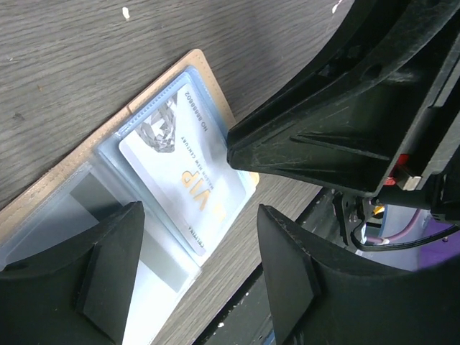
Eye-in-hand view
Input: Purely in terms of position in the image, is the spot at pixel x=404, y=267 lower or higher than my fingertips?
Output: The spot at pixel x=404, y=267 is lower in the image.
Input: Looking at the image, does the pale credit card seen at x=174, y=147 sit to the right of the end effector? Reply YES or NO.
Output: NO
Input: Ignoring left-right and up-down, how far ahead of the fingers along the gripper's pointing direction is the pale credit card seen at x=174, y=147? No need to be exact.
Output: Around 3 centimeters forward.
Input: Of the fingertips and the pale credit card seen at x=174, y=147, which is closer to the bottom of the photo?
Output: The fingertips are nearer the bottom of the photo than the pale credit card seen at x=174, y=147.
